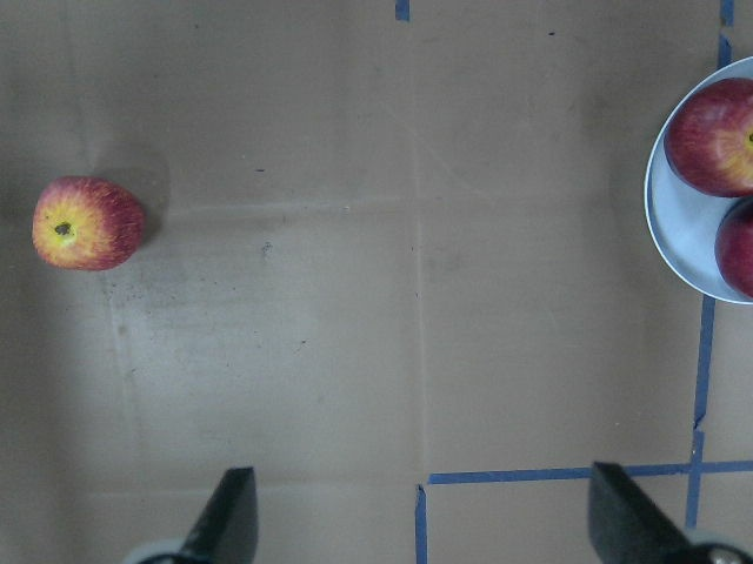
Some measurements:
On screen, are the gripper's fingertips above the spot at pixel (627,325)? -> No.
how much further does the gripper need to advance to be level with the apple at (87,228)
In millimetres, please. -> 218 millimetres from the fingertips.
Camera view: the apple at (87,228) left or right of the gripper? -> Left, that's it.
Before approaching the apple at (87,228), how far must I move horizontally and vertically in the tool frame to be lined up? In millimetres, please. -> Shift 211 millimetres to the left and 75 millimetres up.
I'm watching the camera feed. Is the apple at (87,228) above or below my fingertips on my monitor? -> The apple at (87,228) appears above the fingertips in the photo.
